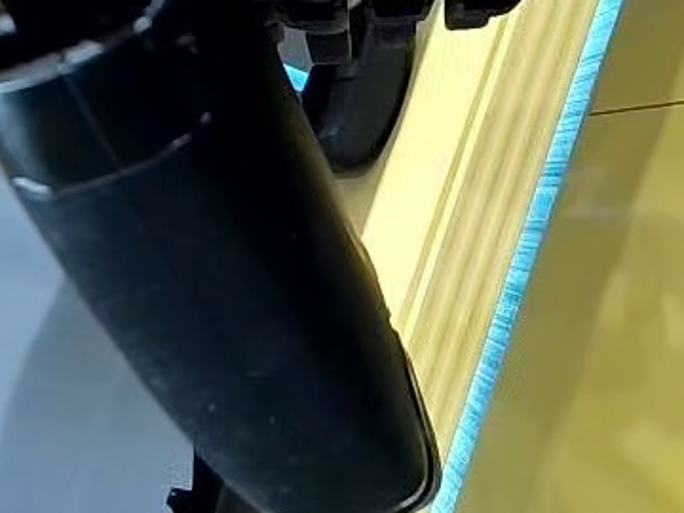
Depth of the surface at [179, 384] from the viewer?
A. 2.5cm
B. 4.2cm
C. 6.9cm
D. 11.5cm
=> C
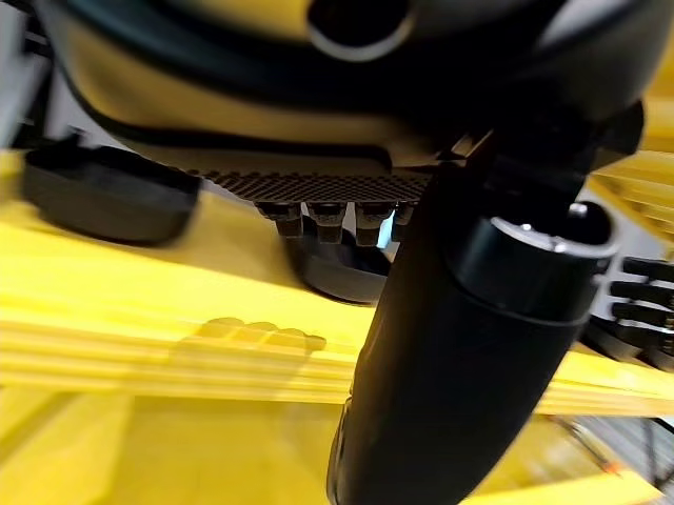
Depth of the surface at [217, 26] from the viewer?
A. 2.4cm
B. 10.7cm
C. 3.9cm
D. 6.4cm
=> C
